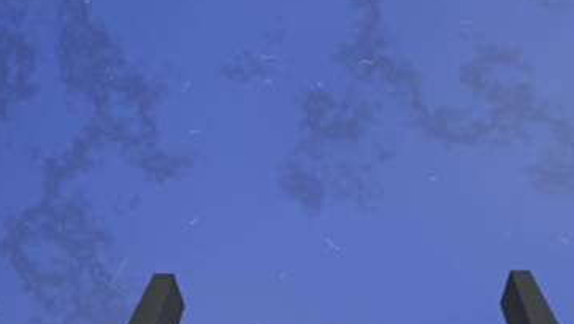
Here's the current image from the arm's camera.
**Question:** Check which of the spot at pixel (451, 185) and the spot at pixel (124, 264) is farther from the camera.
**Answer:** The spot at pixel (124, 264).

**Question:** How far from the camera would you say the spot at pixel (232, 169) is?
**Answer:** 0.190 m.

**Question:** How long would a straight line from the spot at pixel (451, 185) to the spot at pixel (360, 145) be?
**Answer:** 0.037 m.

**Question:** The spot at pixel (538, 83) — depth?
**Answer:** 0.166 m.

**Question:** the depth at the spot at pixel (240, 92)?
**Answer:** 0.190 m.

